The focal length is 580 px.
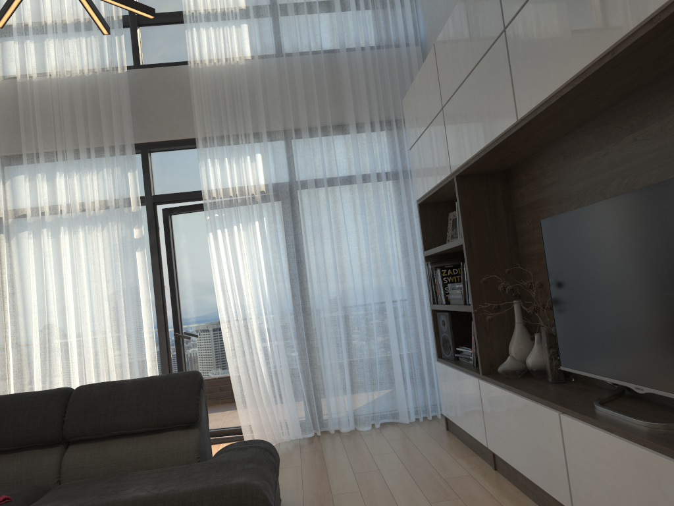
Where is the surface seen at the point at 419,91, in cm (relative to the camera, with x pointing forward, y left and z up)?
(389, -55, 107)

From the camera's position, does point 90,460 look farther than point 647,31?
Yes

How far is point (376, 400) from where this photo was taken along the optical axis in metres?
4.54

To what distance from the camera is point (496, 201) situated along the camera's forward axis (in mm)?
3377

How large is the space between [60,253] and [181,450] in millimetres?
2389

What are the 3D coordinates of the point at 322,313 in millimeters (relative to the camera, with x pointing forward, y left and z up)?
(4662, 118, -481)

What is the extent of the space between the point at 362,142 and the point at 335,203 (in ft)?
1.77

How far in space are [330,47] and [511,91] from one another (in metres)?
2.82

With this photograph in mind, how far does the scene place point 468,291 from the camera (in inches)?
136

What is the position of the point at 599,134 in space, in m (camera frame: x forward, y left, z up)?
(2.41, -1.08, 0.49)

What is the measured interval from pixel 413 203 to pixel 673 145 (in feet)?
9.16

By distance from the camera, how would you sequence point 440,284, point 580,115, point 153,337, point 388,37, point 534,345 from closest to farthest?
point 580,115 → point 534,345 → point 440,284 → point 153,337 → point 388,37

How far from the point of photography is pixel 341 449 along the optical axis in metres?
4.07

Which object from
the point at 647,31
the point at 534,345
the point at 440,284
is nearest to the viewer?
the point at 647,31

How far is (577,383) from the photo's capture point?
2.74 m

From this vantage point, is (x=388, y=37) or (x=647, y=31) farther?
(x=388, y=37)

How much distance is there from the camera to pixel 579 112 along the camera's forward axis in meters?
2.30

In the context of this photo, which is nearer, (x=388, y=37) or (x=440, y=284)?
(x=440, y=284)

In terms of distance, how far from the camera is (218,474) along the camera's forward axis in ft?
7.72

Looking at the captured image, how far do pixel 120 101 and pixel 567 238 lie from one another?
12.2ft

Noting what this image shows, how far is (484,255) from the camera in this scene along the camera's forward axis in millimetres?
3346

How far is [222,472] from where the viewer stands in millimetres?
2380

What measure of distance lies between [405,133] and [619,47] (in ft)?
10.6
